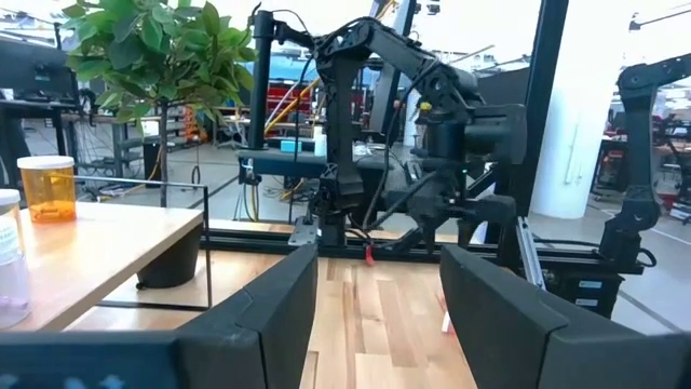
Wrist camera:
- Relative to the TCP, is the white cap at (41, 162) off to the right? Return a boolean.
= False
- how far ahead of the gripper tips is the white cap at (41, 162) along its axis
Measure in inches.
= 9.8
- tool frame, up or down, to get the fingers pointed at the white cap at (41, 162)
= down
